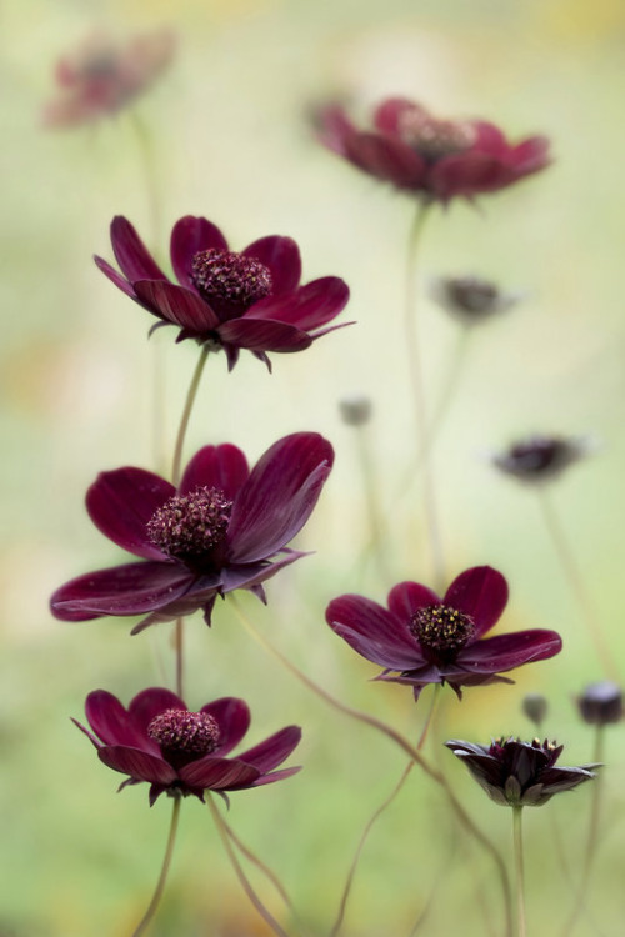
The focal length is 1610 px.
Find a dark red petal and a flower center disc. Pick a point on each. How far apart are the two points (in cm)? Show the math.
Dark red petal: at (121, 591), depth ≈ 22.9 cm
Flower center disc: at (190, 524), depth ≈ 22.2 cm
Offset across the image ≈ 1.4 cm
Depth offset = 22.9 − 22.2 = 0.7 cm
Distance = √(offset across the image² + depth offset²) = √(1.4² + 0.7²) = 1.6 cm
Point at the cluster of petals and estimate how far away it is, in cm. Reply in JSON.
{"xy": [209, 565], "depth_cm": 22.7}
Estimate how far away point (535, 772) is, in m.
0.208
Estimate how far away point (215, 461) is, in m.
0.242
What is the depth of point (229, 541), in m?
0.227
